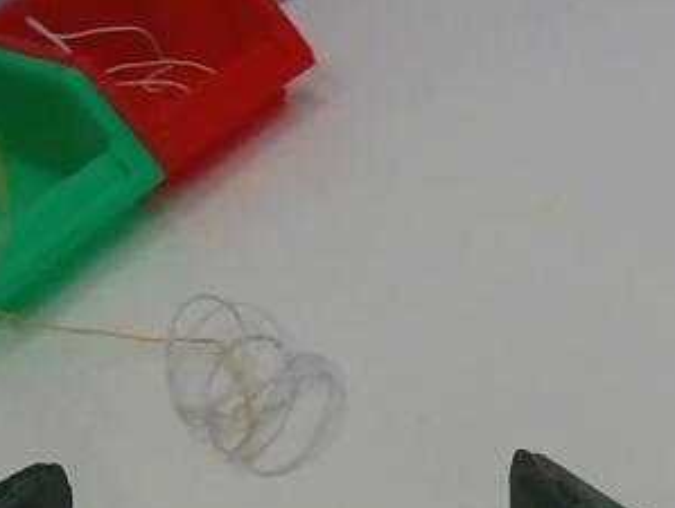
* **d(the point at x=615, y=238, the point at x=673, y=287) (mm):** 40
* **the point at x=387, y=380 depth (mm):** 357
* **range to the point at x=430, y=294 (mm):** 391
* **the point at x=673, y=287 depth from viewpoint (mm):** 360
* **measured depth of the point at x=615, y=238 (mm):** 391
